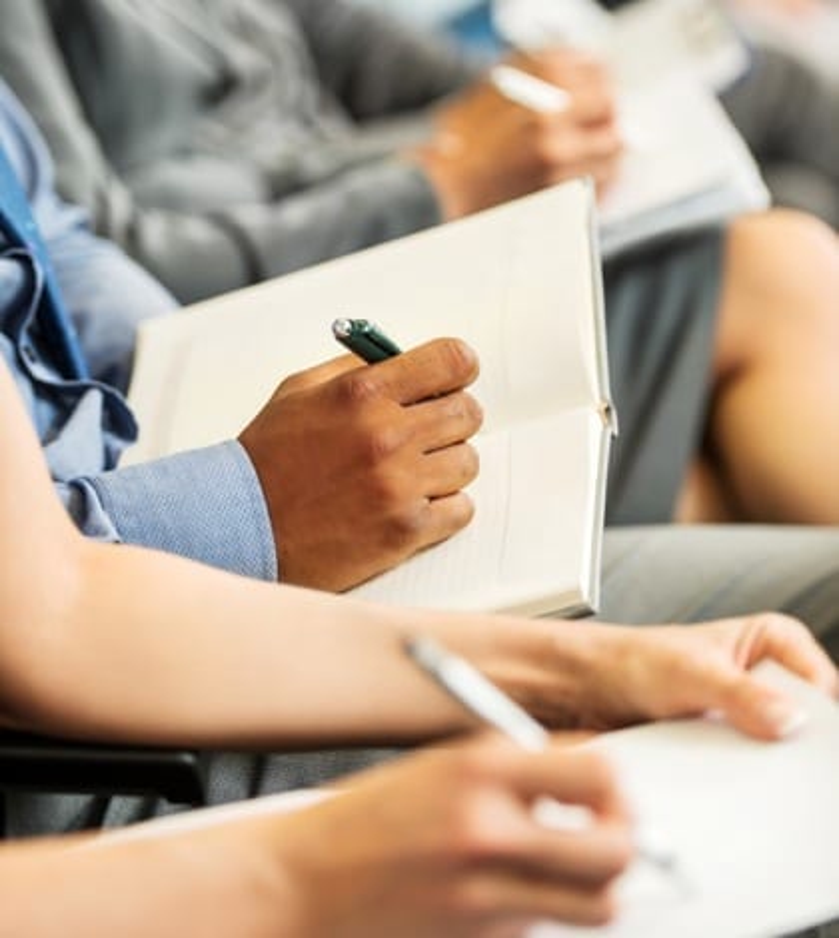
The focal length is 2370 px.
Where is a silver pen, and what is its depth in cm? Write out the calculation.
Position in the image: (512, 725)
Edge pixels: (412, 637), (684, 879)
Span in pixels = sqrt((684 - 412)^2 + (879 - 637)^2) = 364 px
Real span ≈ 12.8 cm
Distance from the camera = focal length * real span / span in pixels = 2370 * 12.8 / 364 = 83.3 cm
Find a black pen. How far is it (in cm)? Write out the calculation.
Position in the image: (364, 340)
Edge pixels: (332, 324), (398, 354)
Span in pixels = sqrt((398 - 332)^2 + (354 - 324)^2) = 72 px
Real span ≈ 3.1 cm
Distance from the camera = focal length * real span / span in pixels = 2370 * 3.1 / 72 = 102.0 cm
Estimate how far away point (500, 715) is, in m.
0.841
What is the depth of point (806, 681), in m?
0.915
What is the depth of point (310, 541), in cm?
102.7
